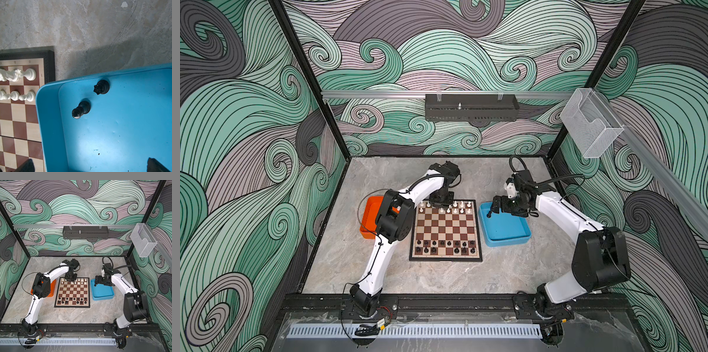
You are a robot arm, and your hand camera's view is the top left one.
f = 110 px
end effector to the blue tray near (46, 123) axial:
6.6 centimeters
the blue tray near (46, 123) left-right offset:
5.8 centimeters left
